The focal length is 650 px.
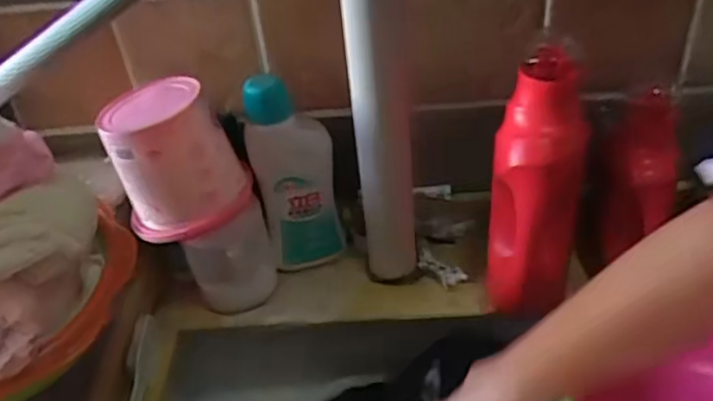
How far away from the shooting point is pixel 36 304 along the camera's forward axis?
490 mm

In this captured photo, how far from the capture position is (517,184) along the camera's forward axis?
0.617 m

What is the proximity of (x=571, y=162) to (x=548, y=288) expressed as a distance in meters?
0.161

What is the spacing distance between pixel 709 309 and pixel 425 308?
367 mm

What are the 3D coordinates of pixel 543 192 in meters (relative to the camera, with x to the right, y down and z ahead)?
(0.176, -0.008, 0.609)

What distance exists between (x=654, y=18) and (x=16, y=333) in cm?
61.6

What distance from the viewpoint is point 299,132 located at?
71.1cm

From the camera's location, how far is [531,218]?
63.1cm

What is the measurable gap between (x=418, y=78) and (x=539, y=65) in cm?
44.6

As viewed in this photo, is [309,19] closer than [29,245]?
No

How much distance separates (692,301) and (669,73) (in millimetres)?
382

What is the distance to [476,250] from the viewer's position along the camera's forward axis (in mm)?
830

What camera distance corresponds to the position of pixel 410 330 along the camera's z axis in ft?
2.455

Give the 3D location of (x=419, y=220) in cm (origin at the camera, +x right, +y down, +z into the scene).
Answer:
(7.9, 2.6, 81.7)

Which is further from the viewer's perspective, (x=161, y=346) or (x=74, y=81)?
(x=74, y=81)

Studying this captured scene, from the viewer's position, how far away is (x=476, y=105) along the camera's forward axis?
0.749m

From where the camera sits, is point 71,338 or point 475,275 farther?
point 475,275

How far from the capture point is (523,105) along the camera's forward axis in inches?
24.09

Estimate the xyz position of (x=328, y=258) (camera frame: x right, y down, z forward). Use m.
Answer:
(-0.035, 0.073, 0.807)

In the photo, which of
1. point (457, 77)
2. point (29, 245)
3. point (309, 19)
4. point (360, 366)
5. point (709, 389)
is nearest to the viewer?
point (29, 245)

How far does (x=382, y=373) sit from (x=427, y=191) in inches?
9.23

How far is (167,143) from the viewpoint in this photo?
24.83 inches

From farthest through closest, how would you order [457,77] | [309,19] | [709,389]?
[457,77] > [309,19] > [709,389]
